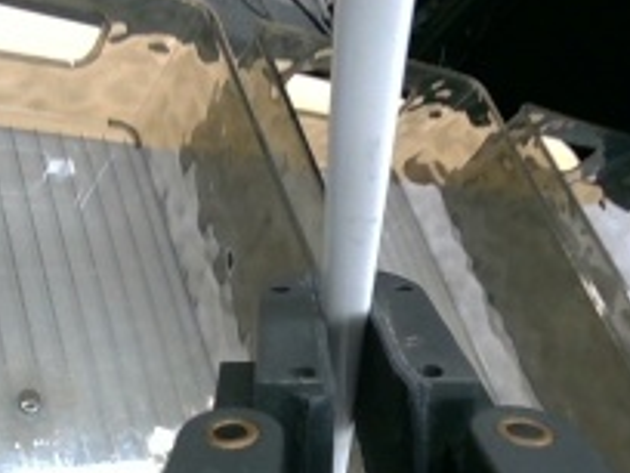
The front-to-back separation from pixel <464, 289> back to pixel <529, 44> is 1026 millimetres.
Pixel <616, 109> sits 1275 millimetres from the camera.
From where the picture was taken, pixel <260, 32> is about 286 millimetres away.
Ranking pixel <57, 239> and pixel <316, 360> by depth, the farther comes out as pixel <57, 239>.
